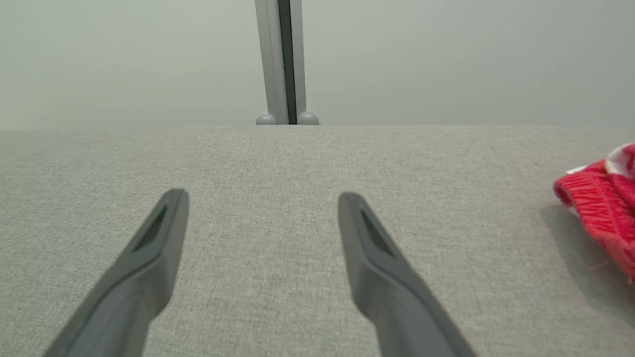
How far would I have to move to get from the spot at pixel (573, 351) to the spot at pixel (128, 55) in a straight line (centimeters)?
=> 71.5 cm
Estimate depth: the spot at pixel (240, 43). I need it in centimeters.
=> 63.3 cm
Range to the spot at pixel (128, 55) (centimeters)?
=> 64.7 cm
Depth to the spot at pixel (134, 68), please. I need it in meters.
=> 0.659 m
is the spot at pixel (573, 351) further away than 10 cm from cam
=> yes
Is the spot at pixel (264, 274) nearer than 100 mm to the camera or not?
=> no
